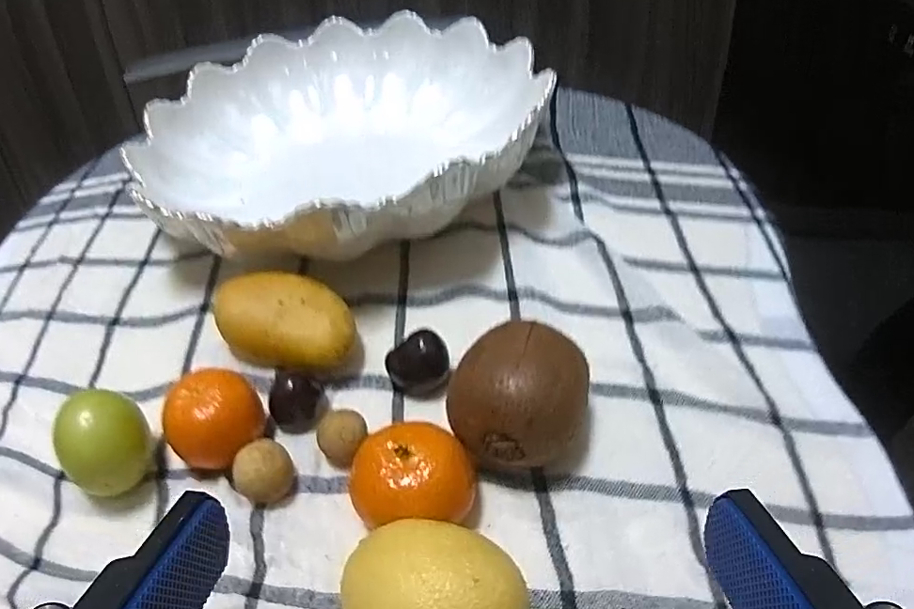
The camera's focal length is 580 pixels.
Input: What's the grasp width for the brown kiwi?
Options: 58 millimeters | 29 millimeters
Output: 58 millimeters
Input: The dark cherry at [417, 363] width?
Options: 28 millimeters | 7 millimeters | 14 millimeters | 54 millimeters
Output: 28 millimeters
Input: Say how far the white scalloped bowl at [339, 143] is from the dark cherry at [417, 363].
Options: 235 millimeters | 900 millimeters | 575 millimeters | 367 millimeters
Output: 235 millimeters
